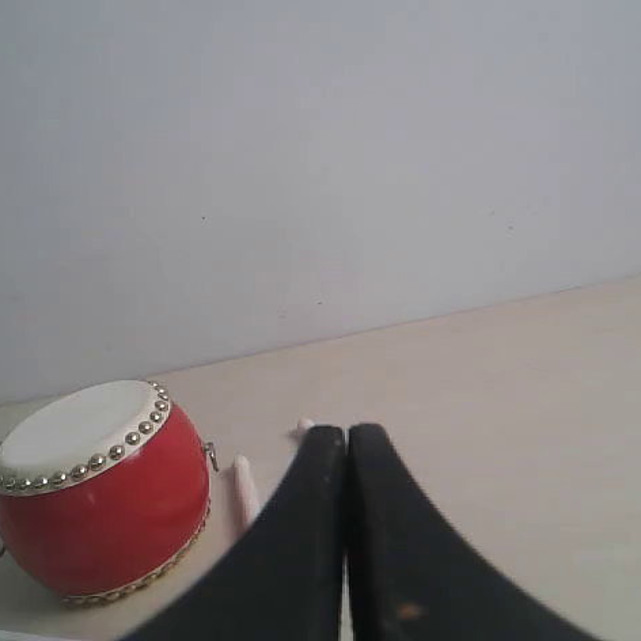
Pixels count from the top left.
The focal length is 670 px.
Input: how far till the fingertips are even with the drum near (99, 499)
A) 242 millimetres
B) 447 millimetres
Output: A) 242 millimetres
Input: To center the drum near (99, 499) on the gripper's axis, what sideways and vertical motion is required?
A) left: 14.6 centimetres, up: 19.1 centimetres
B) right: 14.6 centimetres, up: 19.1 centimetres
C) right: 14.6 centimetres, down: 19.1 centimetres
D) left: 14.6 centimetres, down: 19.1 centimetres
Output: D) left: 14.6 centimetres, down: 19.1 centimetres
